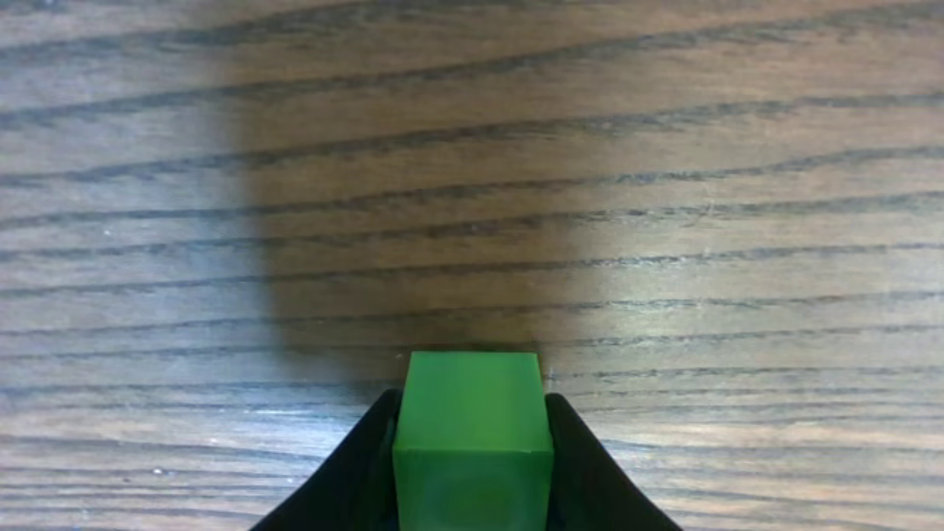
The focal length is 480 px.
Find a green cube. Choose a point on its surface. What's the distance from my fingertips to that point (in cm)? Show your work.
Where the fingertips would meet: at (471, 419), depth ≈ 9.9 cm
Green cube: at (474, 447), depth ≈ 7.4 cm
Forward = object depth − fingertip depth = 7.4 − 9.9 = -2.5 cm
Right of the fingertips ≈ 0.0 cm
Down from the fingertips ≈ -0.4 cm
Total distance = √(forward² + right² + down²) = √((-2.5)² + 0.0² + (-0.4)²) = 2.5 cm
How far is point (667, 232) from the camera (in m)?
0.09
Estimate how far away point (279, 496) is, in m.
0.12
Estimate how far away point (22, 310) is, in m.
0.10
